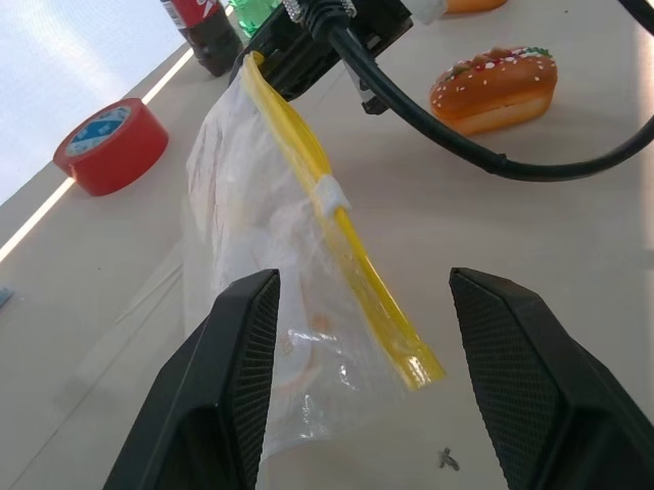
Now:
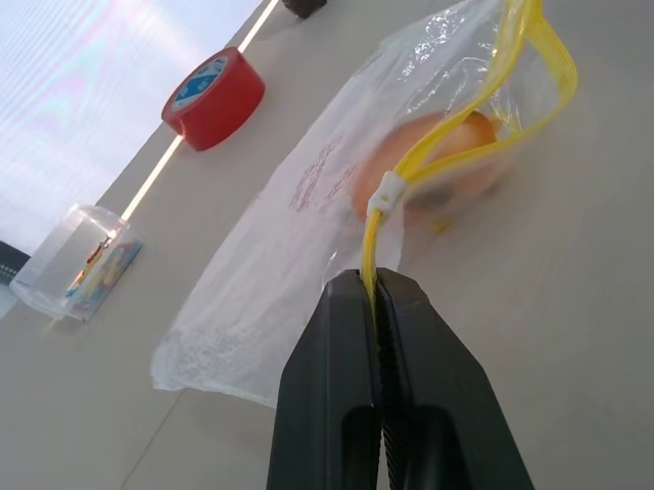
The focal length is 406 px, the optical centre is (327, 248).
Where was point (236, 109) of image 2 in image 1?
[135, 160]
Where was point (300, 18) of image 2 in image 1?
[213, 76]
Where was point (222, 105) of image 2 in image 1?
[120, 155]
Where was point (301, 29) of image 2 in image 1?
[213, 85]
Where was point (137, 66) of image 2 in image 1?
[40, 85]
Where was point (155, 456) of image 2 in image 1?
out of view
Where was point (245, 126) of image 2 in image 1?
[144, 177]
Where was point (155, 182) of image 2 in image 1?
[42, 220]
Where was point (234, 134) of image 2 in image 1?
[131, 183]
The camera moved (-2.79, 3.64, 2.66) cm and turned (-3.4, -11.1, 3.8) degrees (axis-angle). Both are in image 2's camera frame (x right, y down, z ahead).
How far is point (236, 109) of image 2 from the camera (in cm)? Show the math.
In image 1: (135, 160)
Lens distortion: small
With the camera's turn undone = (135, 160) rotated by (3.4, 11.1, -3.8) degrees = (217, 151)
Shift in y = 151 − 109 = 42 px
Pixels from centre = 151 − 248 = -97 px
Depth = (focal length × move down − pixels from centre × move ahead) ÷ shift = (406 × 3.64 − (-97) × 2.66) ÷ 42 = (1477.84 − (-258.02)) ÷ 42 = 1735.86 ÷ 42 = 41.3 cm
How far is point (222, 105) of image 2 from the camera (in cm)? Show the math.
In image 1: (120, 155)
Lens distortion: small
With the camera's turn undone = (120, 155) rotated by (3.4, 11.1, -3.8) degrees = (203, 148)
Shift in y = 148 − 105 = 43 px
Pixels from centre = 148 − 248 = -100 px
Depth = (focal length × move down − pixels from centre × move ahead) ÷ shift = (406 × 3.64 − (-100) × 2.66) ÷ 43 = (1477.84 − (-266)) ÷ 43 = 1743.84 ÷ 43 = 40.6 cm
